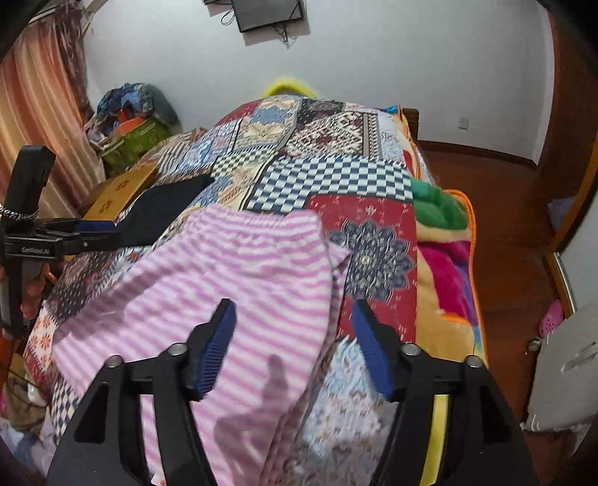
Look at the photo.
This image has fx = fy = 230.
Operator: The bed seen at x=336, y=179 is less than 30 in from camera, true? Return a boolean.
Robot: true
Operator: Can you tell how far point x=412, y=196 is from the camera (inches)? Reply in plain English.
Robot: The depth of point x=412, y=196 is 12.6 in.
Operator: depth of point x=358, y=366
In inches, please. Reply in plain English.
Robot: From the look of it, point x=358, y=366 is 7.3 in from the camera.
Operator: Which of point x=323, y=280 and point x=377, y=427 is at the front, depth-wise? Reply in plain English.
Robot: In the comparison between point x=323, y=280 and point x=377, y=427, the closer to the camera is point x=377, y=427.
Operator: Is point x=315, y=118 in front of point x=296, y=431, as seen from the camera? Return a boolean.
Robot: false
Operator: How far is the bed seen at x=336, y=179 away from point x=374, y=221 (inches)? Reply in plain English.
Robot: Measured point to point, the bed seen at x=336, y=179 and point x=374, y=221 are 4.2 in apart.
